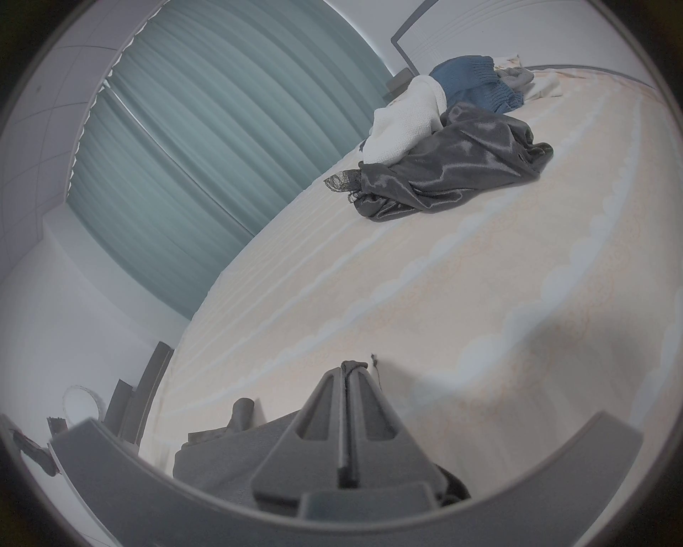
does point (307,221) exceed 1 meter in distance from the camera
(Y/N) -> N.
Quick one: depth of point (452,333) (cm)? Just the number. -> 8.8
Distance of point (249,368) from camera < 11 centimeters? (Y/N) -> N.
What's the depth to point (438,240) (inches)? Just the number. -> 5.3
